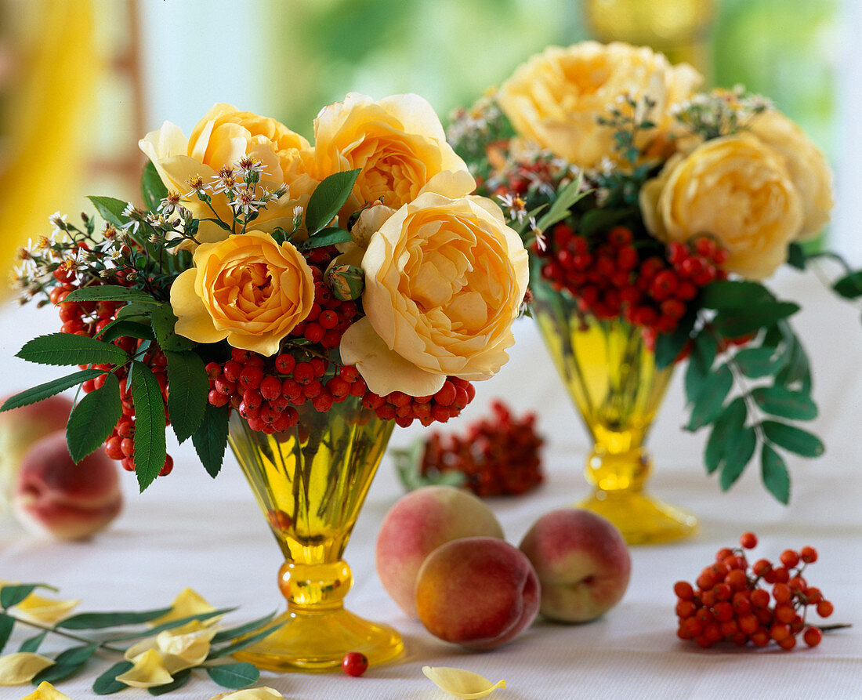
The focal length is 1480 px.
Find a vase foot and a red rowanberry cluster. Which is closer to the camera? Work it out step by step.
Vase foot: pixel (321, 641), depth ≈ 74.4 cm
Red rowanberry cluster: pixel (630, 277), depth ≈ 89.4 cm
Comparison: 74.4 < 89.4
Closer: vase foot
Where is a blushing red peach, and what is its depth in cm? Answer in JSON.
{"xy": [425, 534], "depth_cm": 78.5}
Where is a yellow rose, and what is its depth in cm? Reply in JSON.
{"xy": [437, 295], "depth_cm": 65.9}
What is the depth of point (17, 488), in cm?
95.9
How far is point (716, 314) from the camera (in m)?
0.902
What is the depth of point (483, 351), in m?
0.670
